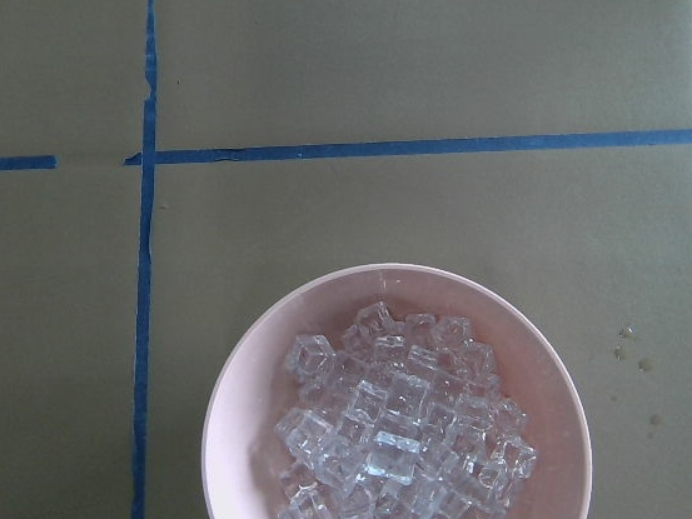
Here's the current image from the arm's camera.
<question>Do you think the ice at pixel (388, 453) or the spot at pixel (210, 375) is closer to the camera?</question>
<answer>The ice at pixel (388, 453).</answer>
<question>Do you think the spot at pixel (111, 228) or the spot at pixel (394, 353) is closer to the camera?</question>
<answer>The spot at pixel (394, 353).</answer>
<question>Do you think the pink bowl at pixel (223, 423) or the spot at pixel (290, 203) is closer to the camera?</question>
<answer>The pink bowl at pixel (223, 423).</answer>
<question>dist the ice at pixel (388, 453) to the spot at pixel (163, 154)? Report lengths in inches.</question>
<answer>10.5 in.</answer>
